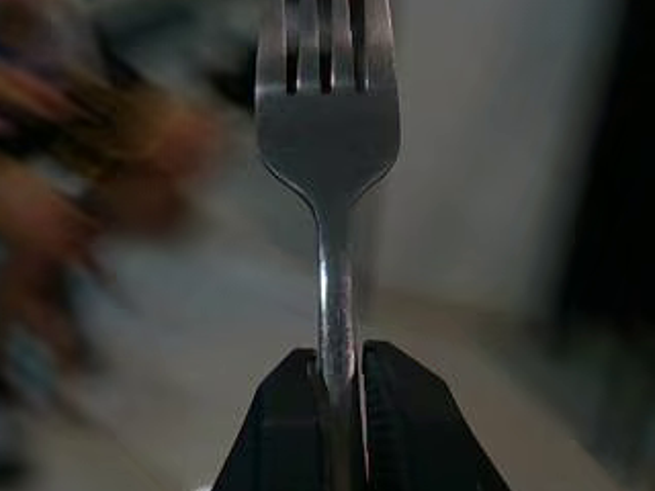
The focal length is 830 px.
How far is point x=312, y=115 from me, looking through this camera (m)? Estimated at 0.122 meters.
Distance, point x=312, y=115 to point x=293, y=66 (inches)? Straight line: 0.4 inches.
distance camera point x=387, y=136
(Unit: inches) Roughly 4.8 inches.
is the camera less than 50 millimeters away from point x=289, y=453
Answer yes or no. no
